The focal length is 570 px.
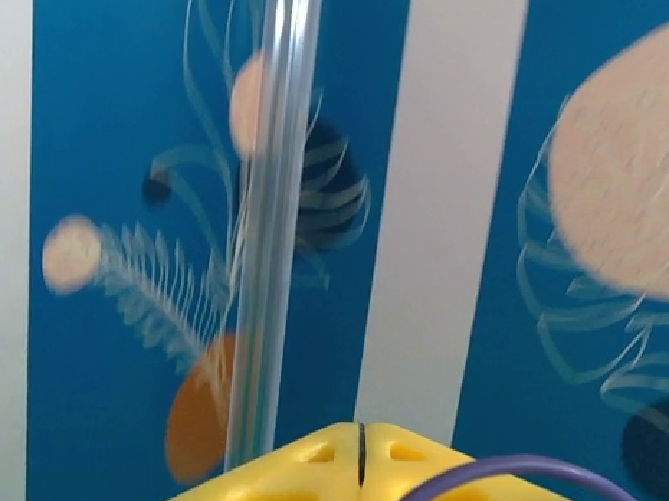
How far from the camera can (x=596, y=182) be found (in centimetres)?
48.6

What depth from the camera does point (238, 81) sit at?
1.810 feet

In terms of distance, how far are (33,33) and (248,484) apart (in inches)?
14.92

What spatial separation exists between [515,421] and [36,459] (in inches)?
16.36

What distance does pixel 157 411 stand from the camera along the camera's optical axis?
1.773ft

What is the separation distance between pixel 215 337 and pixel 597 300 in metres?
0.379

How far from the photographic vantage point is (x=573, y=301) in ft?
1.667

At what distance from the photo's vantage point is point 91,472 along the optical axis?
1.577ft

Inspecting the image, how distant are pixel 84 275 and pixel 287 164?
0.810 feet

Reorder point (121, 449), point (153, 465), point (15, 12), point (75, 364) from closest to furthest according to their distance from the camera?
point (15, 12)
point (75, 364)
point (121, 449)
point (153, 465)

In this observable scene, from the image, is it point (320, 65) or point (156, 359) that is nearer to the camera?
point (156, 359)

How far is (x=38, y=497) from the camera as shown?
0.436 metres

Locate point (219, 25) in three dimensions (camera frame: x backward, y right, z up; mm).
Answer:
(-512, -104, 204)

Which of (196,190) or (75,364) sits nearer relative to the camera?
(75,364)

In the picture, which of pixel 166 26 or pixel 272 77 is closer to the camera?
pixel 166 26

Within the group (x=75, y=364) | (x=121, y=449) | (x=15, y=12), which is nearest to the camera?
(x=15, y=12)

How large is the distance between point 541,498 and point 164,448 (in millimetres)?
557

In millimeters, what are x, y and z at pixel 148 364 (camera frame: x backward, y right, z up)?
(-518, -167, -103)

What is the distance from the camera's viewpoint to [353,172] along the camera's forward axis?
0.591m

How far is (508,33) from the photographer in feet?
1.651

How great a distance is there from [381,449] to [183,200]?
1.521 feet

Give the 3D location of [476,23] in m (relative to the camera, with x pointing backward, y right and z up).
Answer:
(-0.514, 0.132, 0.210)

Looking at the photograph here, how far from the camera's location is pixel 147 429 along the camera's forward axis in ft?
1.750
